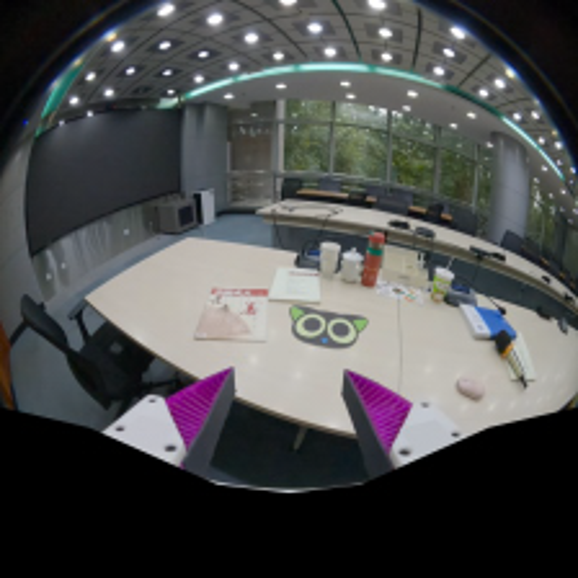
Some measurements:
Pixel column 460, row 202 nearer to the lens than pixel column 341, row 334?
A) Yes B) No
Answer: B) No
Pixel column 174, row 114 nearer to the lens than pixel column 207, row 241?
A) No B) Yes
Answer: A) No
Pixel column 292, row 205 nearer to the lens than pixel column 445, row 243?
A) Yes B) No
Answer: B) No
Quick one: depth of pixel column 215, row 238?
A) 788 centimeters B) 1700 centimeters C) 365 centimeters
Answer: C) 365 centimeters
Estimate, in the real 3D scene, the distance from pixel column 174, row 114 to pixel column 215, row 238.
A) 94 centimeters B) 167 centimeters C) 297 centimeters
Answer: C) 297 centimeters
